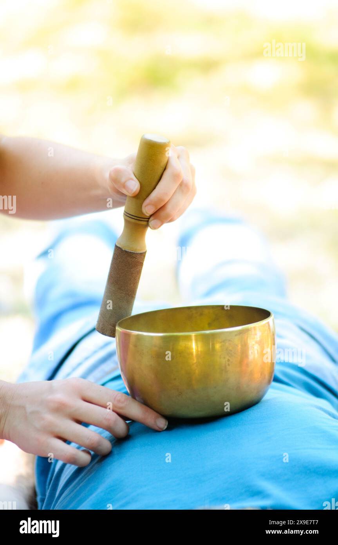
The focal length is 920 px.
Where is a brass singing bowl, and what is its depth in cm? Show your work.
Position in the image: (197, 358)
Edge pixels: (119, 360), (273, 356)
Span in the image = sqrt((273 - 119)^2 + (360 - 356)^2) = 154 px
Actual span: about 15.0 cm
Distance from the camera = focal length * actual span / span in the image = 920 * 15.0 / 154 = 89.6 cm
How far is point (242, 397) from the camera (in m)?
0.908
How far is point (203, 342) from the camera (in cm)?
86.6
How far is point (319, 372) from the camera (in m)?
1.183
